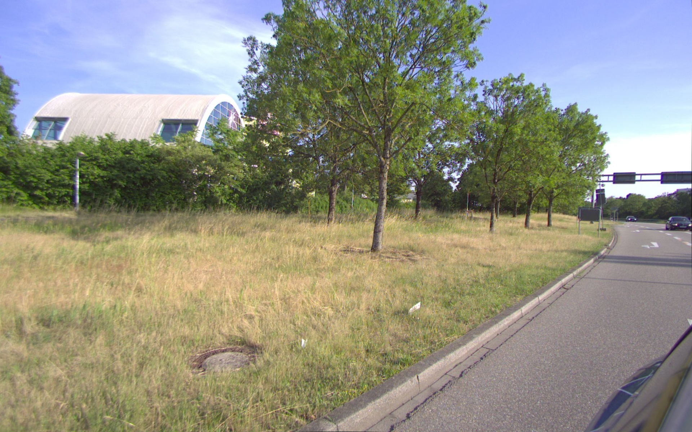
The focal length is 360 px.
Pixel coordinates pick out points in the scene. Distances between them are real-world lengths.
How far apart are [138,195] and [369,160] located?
15881 millimetres

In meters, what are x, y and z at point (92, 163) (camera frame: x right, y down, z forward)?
(-15.30, -2.88, 22.03)

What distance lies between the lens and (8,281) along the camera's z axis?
6.02 metres

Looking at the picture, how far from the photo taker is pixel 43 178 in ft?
68.9

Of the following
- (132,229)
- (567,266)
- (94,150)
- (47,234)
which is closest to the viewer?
(567,266)

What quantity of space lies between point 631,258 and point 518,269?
21.6ft

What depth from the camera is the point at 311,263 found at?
920 centimetres

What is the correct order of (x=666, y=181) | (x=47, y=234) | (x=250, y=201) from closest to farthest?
(x=47, y=234)
(x=250, y=201)
(x=666, y=181)

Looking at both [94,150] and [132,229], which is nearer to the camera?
[132,229]

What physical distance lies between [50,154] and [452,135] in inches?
939

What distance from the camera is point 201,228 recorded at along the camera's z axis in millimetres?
12868

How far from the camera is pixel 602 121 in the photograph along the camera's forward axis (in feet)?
78.7

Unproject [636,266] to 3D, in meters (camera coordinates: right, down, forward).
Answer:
(8.15, 1.46, 9.89)

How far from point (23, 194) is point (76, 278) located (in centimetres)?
1996

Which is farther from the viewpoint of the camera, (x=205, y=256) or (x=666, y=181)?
(x=666, y=181)

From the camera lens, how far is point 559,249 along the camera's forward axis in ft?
41.3

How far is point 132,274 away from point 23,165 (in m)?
21.4

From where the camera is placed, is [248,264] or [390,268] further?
[390,268]

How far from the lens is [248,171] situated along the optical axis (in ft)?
104

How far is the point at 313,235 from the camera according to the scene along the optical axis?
13.8m

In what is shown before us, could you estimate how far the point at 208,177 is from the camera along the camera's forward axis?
29044mm

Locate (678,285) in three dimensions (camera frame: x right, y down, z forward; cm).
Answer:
(694, 146, 736)

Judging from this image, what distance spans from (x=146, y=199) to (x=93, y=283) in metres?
20.8
